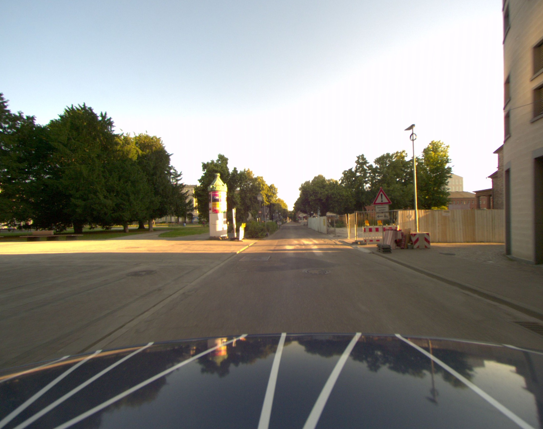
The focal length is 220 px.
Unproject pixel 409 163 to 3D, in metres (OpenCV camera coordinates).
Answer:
(33.79, -12.38, 52.48)

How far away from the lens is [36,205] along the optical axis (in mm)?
25238

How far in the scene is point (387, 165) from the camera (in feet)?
152

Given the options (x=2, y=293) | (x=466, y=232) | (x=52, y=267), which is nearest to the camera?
(x=2, y=293)

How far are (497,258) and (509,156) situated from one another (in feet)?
12.6

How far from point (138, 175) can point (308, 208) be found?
144 ft

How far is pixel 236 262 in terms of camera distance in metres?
8.91

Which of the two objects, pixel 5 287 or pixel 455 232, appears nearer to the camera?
pixel 5 287

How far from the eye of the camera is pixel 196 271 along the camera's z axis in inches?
291

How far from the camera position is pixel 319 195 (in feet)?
142

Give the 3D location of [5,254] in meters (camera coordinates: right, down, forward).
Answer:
(-13.56, 2.06, 12.13)

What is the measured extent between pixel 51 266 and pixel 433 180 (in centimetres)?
7310

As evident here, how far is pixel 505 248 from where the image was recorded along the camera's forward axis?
750 centimetres

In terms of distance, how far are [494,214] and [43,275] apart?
21.1 meters

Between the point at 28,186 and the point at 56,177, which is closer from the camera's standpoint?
the point at 28,186

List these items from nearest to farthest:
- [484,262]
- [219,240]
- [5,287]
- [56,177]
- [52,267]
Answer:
[5,287] → [484,262] → [52,267] → [219,240] → [56,177]

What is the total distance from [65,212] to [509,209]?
38.2 metres

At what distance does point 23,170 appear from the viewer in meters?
28.0

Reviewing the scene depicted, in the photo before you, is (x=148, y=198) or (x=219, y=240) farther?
(x=148, y=198)

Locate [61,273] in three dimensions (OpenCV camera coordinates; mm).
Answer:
(-6593, 1886, 7336)

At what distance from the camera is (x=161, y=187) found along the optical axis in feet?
104

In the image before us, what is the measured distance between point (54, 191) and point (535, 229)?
41.2 metres

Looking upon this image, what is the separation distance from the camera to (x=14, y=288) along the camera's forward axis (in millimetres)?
5776
